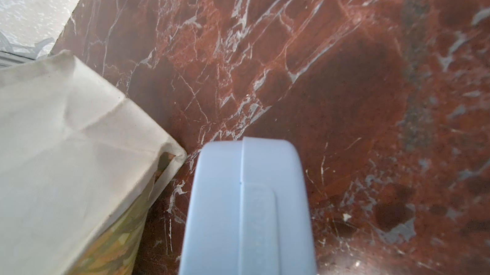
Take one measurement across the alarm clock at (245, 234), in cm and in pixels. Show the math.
True size ≈ 3.8 cm
Endpoints: (184, 234), (311, 234)
Apparent size = 311 − 184 = 127 px
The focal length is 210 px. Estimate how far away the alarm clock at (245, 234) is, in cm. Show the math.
Depth = focal length × true size ÷ apparent size = 210 × 3.8 ÷ 127 = 6.3 cm
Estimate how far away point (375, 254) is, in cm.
11.5
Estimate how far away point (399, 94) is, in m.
0.111
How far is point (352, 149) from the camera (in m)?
0.123
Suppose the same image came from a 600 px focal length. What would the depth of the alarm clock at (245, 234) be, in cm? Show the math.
Depth = focal length × true size ÷ apparent size = 600 × 3.8 ÷ 127 = 18.0 cm
